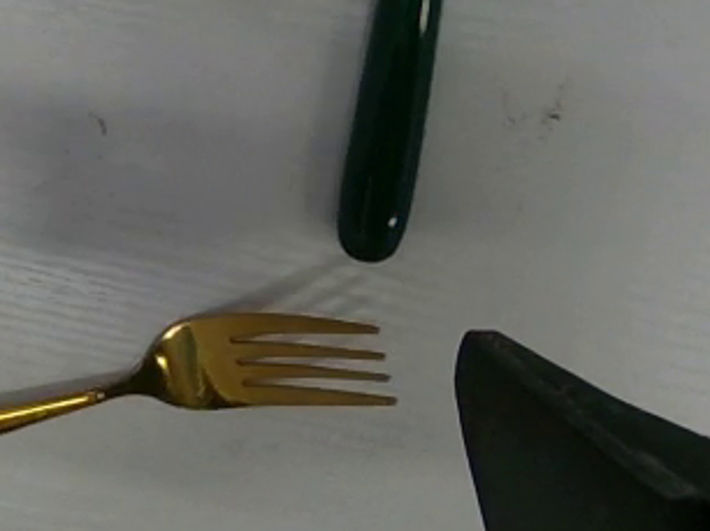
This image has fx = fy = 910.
- the gold fork at pixel (272, 360) depth (from camera): 0.208 m.
- the green-handled knife at pixel (400, 68) camera range: 0.181 m.
- measured distance the spot at pixel (133, 75) to the green-handled knife at pixel (400, 68): 0.054 m.
- the spot at pixel (390, 388) behind the spot at pixel (59, 75) (depth): 0.035 m.
- the spot at pixel (444, 249) z distance from camera: 0.205 m.
- farther of the spot at pixel (312, 386) and the spot at pixel (133, 75): The spot at pixel (312, 386).
- dist the spot at pixel (312, 386) to the gold fork at pixel (272, 360): 0.011 m.
